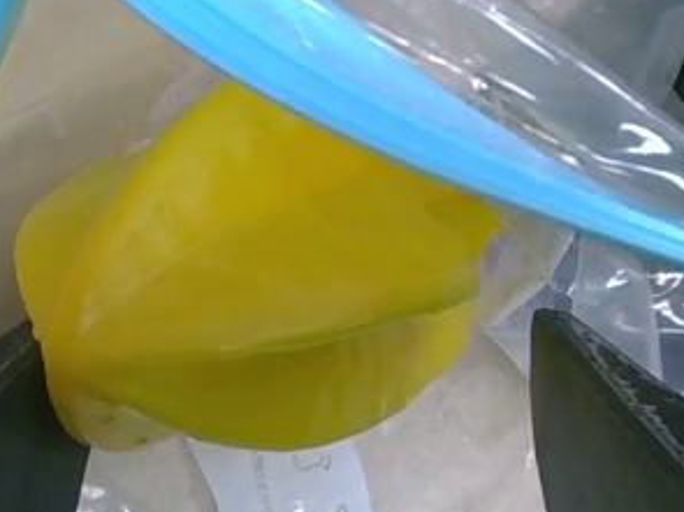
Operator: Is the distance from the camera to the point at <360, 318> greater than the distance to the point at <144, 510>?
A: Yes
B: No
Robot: B
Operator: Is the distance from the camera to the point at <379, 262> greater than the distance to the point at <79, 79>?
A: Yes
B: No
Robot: B
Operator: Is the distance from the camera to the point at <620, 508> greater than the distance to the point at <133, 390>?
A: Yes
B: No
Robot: B
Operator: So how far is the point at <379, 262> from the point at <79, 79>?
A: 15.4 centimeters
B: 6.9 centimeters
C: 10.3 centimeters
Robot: B
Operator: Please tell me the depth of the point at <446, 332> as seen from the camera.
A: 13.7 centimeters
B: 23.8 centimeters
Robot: A
